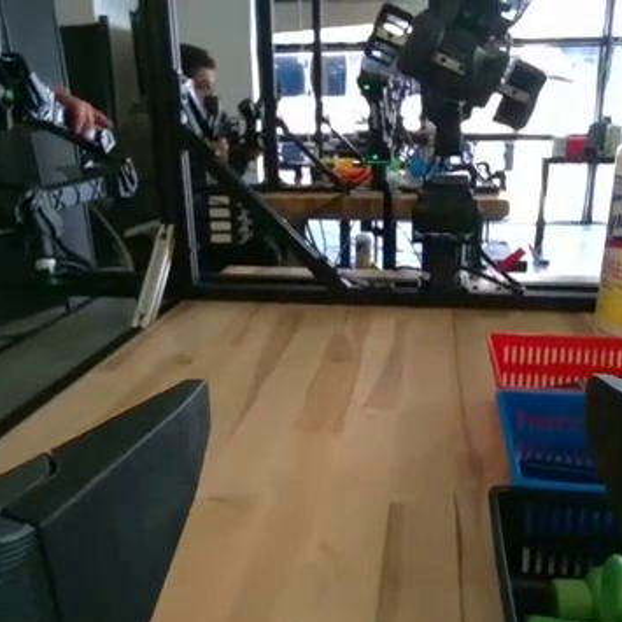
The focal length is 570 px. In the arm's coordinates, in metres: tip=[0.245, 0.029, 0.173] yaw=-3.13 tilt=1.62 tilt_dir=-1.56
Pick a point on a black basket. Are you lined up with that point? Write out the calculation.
Black basket: pixel (556, 528)
Spot straight below the gripper: below the picture
Offset right in the picture: about 0.091 m
Offset up in the picture: about 0.161 m
Picture right, in the arm's axes = (cos(yaw), sin(yaw)) = (cos(-3.13), sin(-3.13)) = (-1.000, -0.012)
Picture up, in the arm's axes = (-sin(yaw), cos(yaw)) = (0.012, -1.000)
Move = offset right * picture right + offset up * picture up = 0.091 * (-1.000, -0.012) + 0.161 * (0.012, -1.000) = (-0.089, -0.162) m
New position = tip + move = (0.245, 0.029) + (-0.089, -0.162) = (0.156, -0.133) m
Distance to move = sqrt((-0.089)^2 + (-0.162)^2) = 0.185 m
Lined up (within 0.02 m)? 0.185 >= 0.02, so no
